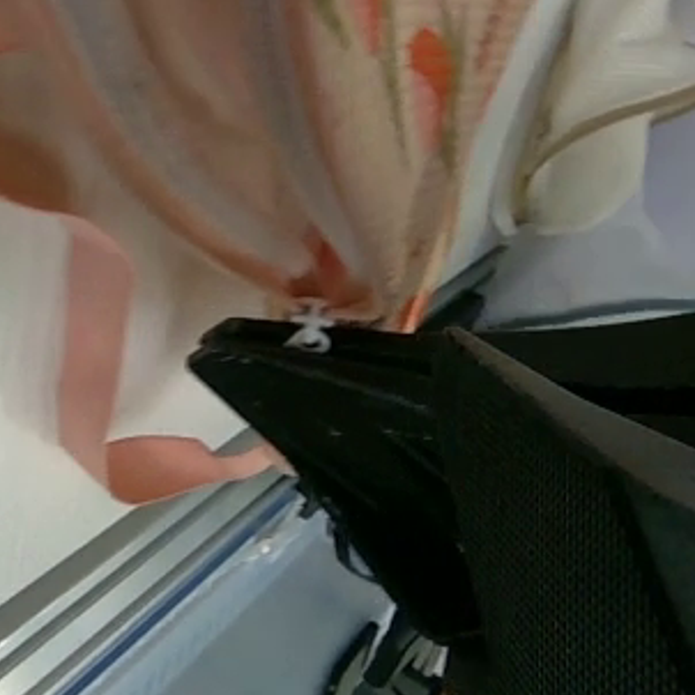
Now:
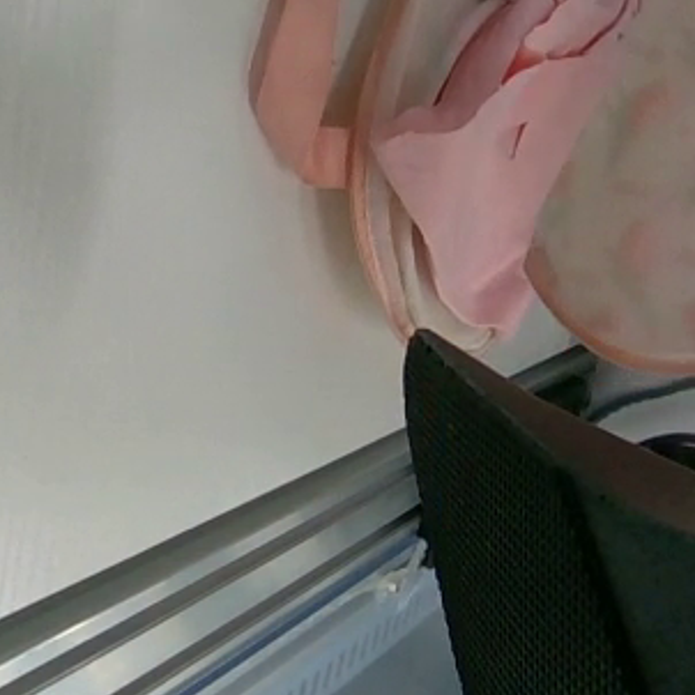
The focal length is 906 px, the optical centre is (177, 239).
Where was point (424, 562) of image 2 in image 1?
[301, 514]
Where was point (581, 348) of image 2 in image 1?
[481, 262]
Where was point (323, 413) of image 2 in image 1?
[195, 418]
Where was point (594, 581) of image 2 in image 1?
on the gripper
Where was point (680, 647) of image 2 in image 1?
on the gripper
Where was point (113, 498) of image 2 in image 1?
out of view
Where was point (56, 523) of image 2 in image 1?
out of view
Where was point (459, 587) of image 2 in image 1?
on the gripper
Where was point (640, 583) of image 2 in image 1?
on the gripper
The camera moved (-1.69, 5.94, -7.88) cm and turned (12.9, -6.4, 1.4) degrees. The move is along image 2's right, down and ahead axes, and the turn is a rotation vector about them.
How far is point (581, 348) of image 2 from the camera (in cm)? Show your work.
Same point in image 1: (481, 262)
Lens distortion: small
Corrected for the turn = (481, 262) rotated by (-12.9, 6.4, -1.4) degrees = (614, 468)
Parallax in y = 468 − 348 = 120 px
Pixels from centre = 468 − 239 = 229 px
Depth = (focal length × move down − pixels from centre × move ahead) / parallax = (906 × 5.94 − 229 × (-7.88)) / 120 = (5381.64 − (-1804.52)) / 120 = 7186.16 / 120 = 59.9 cm
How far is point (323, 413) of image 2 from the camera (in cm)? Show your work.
Same point in image 1: (195, 418)
Lens distortion: small
Corrected for the turn = (195, 418) rotated by (-12.9, 6.4, -1.4) degrees = (310, 645)
Parallax in y = 645 − 413 = 232 px
Pixels from centre = 645 − 239 = 406 px
Depth = (focal length × move down − pixels from centre × move ahead) / parallax = (906 × 5.94 − 406 × (-7.88)) / 232 = (5381.64 − (-3199.28)) / 232 = 8580.92 / 232 = 37.0 cm
